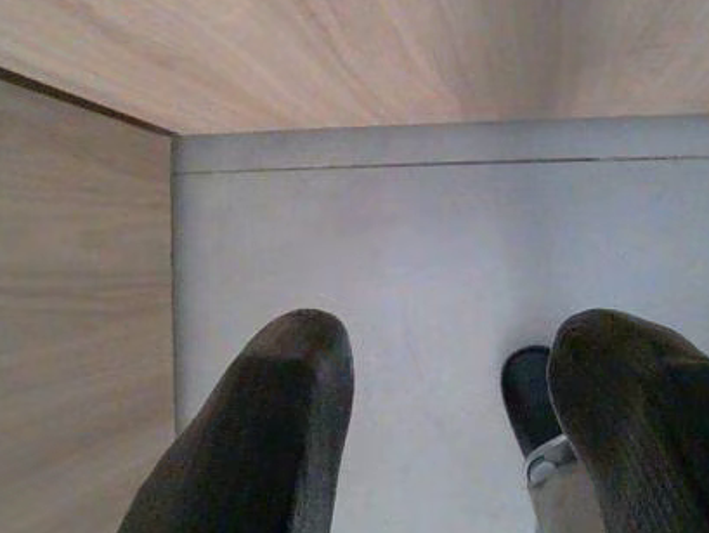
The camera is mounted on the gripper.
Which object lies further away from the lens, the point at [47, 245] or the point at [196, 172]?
point at [196, 172]
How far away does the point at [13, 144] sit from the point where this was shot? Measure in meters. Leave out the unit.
0.510
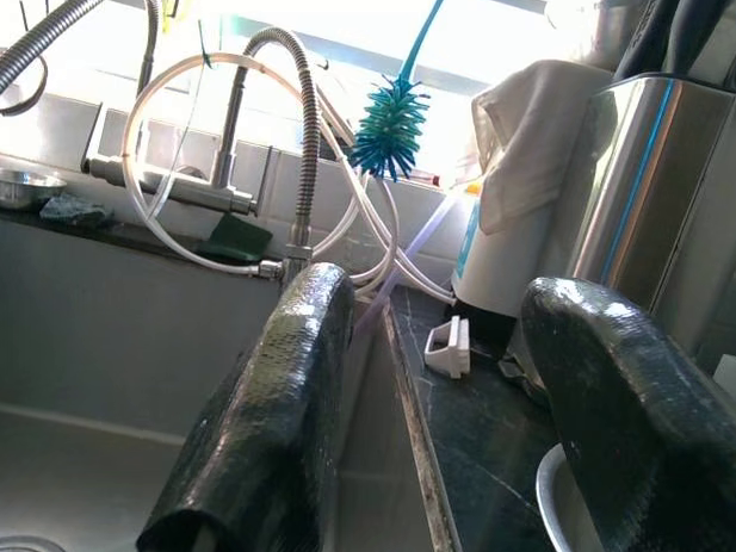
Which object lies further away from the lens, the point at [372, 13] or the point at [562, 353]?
point at [372, 13]
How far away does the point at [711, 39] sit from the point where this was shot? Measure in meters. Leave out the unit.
0.323
